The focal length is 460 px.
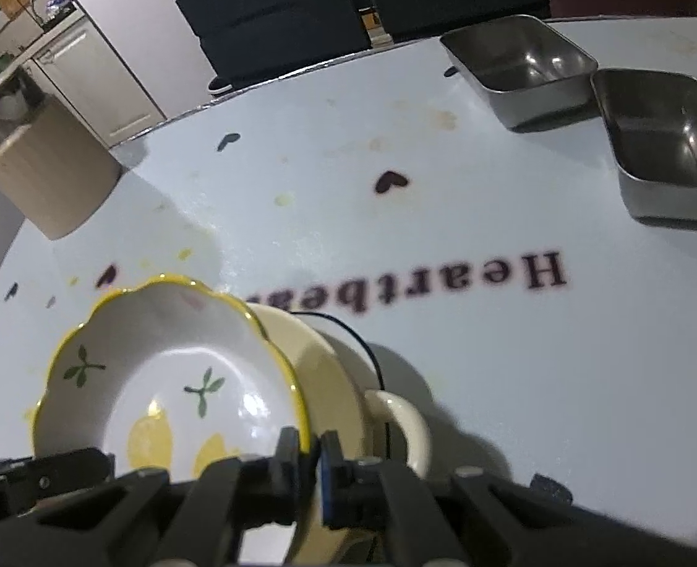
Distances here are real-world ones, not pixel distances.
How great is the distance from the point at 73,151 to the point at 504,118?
0.473m

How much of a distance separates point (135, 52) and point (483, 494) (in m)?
2.396

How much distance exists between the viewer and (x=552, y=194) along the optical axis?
0.298m

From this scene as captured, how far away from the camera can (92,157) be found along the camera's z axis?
49.6 centimetres

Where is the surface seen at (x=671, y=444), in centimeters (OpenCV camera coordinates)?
(16.8, 7.5, 18.1)

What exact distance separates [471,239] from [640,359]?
133 mm

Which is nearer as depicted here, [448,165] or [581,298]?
[581,298]

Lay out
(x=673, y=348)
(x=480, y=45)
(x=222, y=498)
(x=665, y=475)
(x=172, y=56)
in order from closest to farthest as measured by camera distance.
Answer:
1. (x=222, y=498)
2. (x=665, y=475)
3. (x=673, y=348)
4. (x=480, y=45)
5. (x=172, y=56)

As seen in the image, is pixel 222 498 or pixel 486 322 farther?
pixel 486 322

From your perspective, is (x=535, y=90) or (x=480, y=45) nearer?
(x=535, y=90)

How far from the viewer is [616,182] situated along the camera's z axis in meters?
0.286

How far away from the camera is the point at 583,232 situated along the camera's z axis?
0.892 ft

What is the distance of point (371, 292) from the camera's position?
298 millimetres

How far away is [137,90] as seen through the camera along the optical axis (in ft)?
6.831

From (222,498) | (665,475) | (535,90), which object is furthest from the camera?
(535,90)

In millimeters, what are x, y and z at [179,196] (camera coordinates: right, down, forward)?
(-175, -94, 451)

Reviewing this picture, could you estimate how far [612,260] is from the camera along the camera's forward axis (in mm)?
253

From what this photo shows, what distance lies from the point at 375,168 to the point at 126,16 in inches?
81.25

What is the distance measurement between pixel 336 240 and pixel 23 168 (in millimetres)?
393

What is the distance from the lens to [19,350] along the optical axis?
1.349 ft

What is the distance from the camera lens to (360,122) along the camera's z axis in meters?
0.418

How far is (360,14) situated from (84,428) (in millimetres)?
872

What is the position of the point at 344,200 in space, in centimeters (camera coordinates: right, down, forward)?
(-0.2, -6.6, 35.9)
